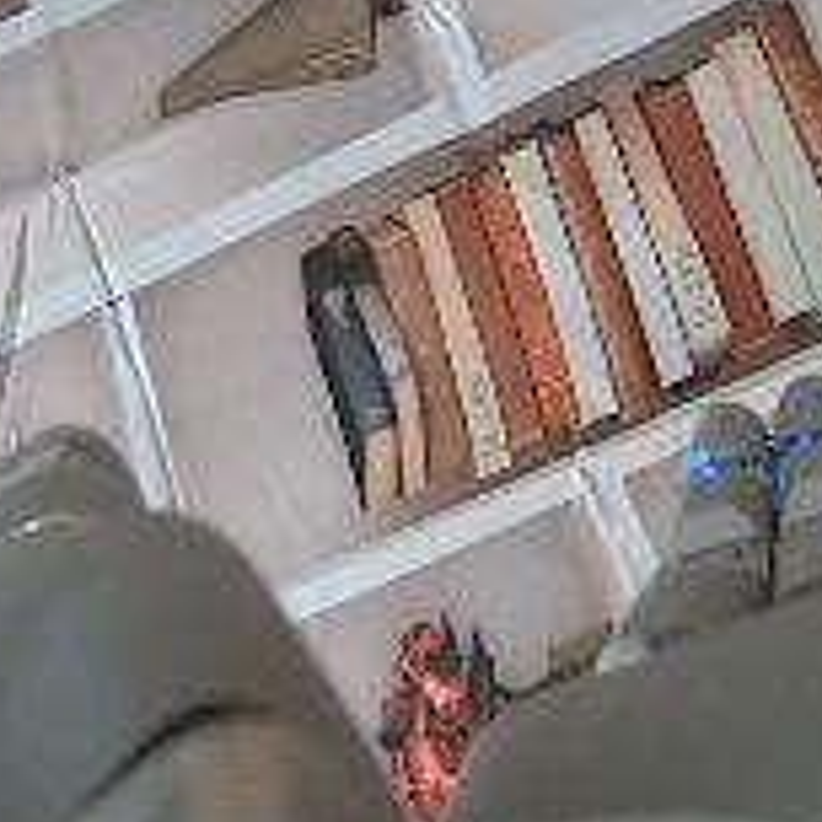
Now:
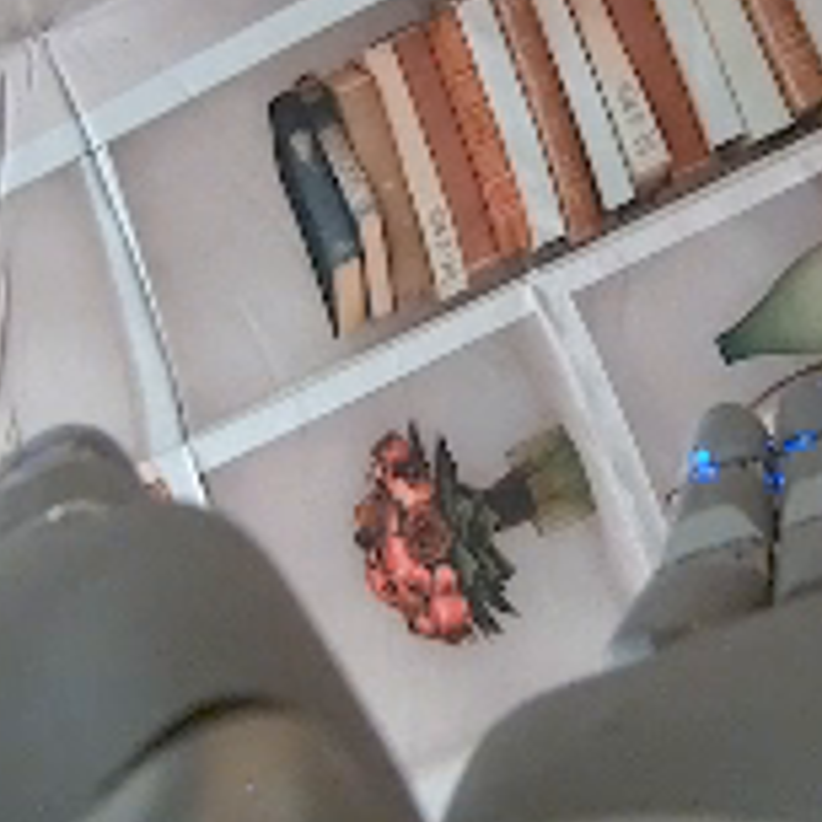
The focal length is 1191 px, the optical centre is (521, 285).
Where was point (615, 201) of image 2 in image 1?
[672, 377]
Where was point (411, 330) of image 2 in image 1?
[445, 510]
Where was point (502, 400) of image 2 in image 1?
[543, 591]
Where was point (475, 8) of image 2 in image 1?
[523, 162]
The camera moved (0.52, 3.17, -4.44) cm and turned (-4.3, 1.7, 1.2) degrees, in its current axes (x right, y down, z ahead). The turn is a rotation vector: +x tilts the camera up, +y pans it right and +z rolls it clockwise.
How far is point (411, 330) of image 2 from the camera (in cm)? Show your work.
In image 1: (445, 510)
Lens distortion: small, but non-square pixels can throw off triangulation
Estimated depth ≈ 55.8 cm
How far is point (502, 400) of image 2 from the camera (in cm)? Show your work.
In image 1: (543, 591)
Lens distortion: small, but non-square pixels can throw off triangulation
Estimated depth ≈ 55.6 cm
